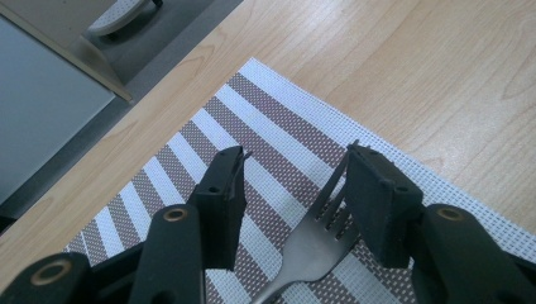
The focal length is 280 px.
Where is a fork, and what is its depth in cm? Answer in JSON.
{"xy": [322, 238], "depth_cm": 11.9}
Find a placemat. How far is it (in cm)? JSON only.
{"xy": [263, 115], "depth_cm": 16.2}
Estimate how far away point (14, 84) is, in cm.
97.0
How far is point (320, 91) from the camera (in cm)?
15.4
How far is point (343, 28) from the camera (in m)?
0.168
